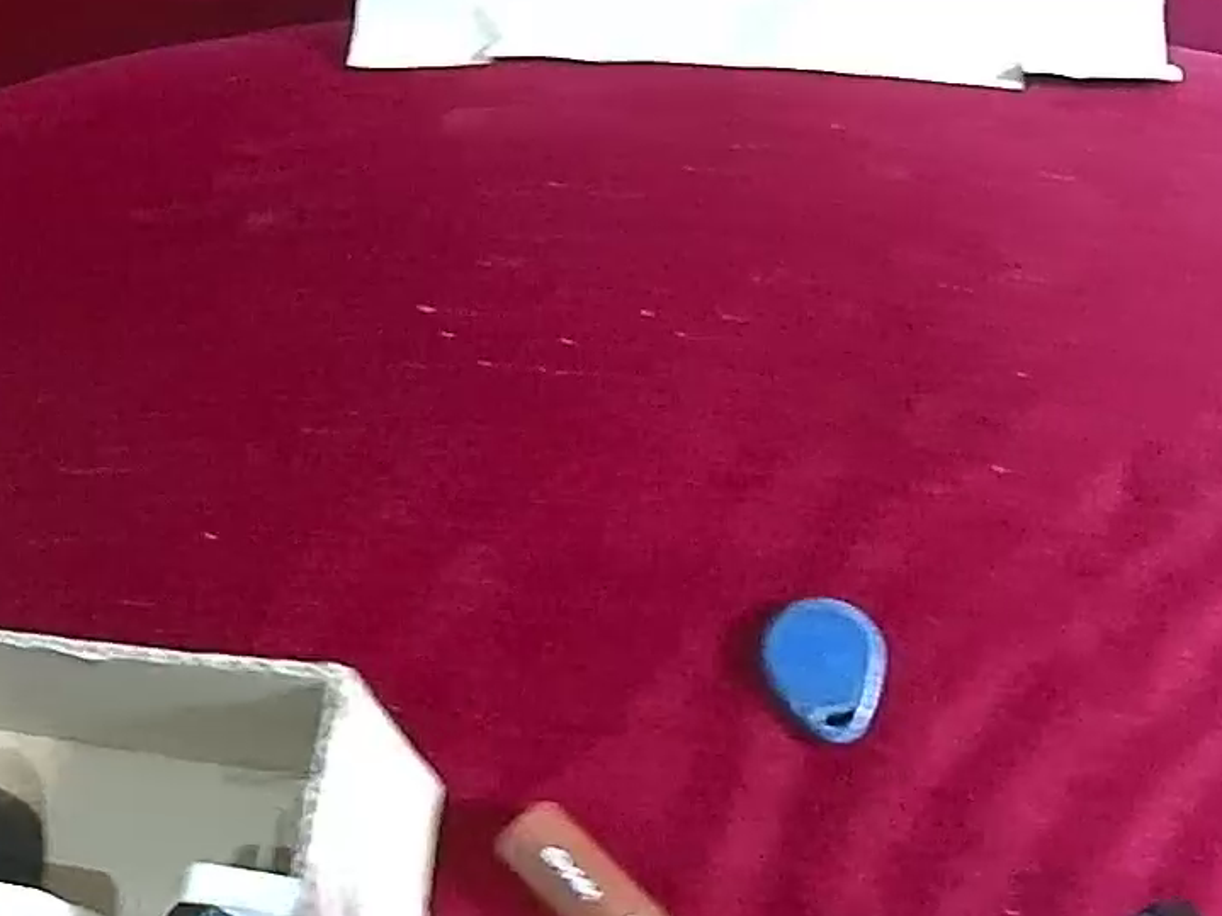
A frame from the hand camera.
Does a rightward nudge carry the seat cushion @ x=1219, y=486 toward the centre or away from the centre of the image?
away from the centre

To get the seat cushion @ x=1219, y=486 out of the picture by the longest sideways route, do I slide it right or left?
left

